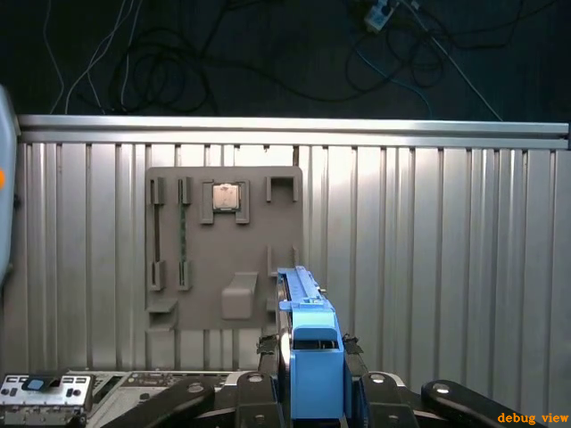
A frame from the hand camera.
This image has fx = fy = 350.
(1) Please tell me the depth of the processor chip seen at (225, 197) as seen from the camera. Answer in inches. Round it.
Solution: Roughly 18 in.
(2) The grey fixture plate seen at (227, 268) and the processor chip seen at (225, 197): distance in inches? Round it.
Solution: About 4 in.
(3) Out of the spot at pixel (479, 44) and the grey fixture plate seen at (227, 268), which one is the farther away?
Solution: The more distant is the spot at pixel (479, 44).
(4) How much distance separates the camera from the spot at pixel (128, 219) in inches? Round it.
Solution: Roughly 18 in.
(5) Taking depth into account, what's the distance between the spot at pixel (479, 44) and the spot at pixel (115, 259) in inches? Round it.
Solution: 56 in
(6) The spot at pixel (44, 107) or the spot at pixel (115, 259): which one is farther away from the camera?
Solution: The spot at pixel (44, 107) is further.
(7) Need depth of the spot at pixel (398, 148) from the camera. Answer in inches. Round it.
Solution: About 19 in from the camera.
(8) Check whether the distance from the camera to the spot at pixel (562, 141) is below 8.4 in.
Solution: No
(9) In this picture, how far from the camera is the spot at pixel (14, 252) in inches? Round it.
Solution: Approximately 18 in.
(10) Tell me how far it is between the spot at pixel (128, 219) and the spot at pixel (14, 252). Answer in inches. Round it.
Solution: Approximately 6 in.
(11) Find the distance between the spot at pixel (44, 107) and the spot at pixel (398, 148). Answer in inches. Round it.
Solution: Roughly 52 in.
